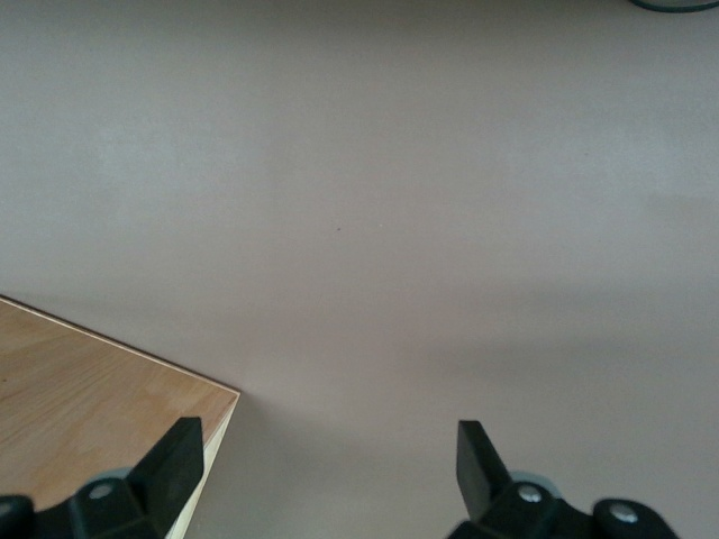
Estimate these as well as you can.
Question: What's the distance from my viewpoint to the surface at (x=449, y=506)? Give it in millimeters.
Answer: about 654 mm

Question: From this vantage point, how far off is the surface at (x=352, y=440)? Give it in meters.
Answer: about 0.618 m

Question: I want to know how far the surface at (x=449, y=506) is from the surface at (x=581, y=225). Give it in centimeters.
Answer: about 43.9 cm

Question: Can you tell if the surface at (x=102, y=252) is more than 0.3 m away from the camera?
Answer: yes

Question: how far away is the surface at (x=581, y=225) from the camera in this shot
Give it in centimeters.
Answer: about 56.0 cm

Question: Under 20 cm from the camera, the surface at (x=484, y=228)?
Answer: no

